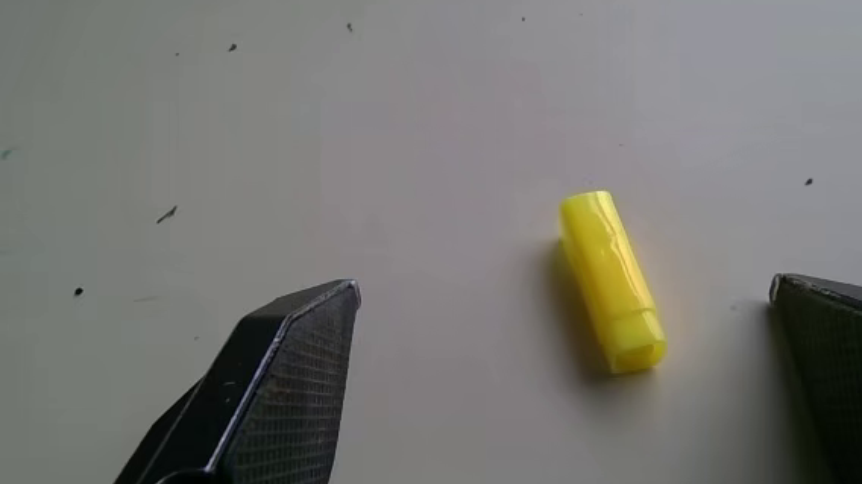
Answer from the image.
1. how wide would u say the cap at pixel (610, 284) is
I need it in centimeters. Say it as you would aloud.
One centimetre
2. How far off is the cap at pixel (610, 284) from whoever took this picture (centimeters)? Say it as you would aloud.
Ten centimetres
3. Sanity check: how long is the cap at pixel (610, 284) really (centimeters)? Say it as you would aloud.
Three centimetres
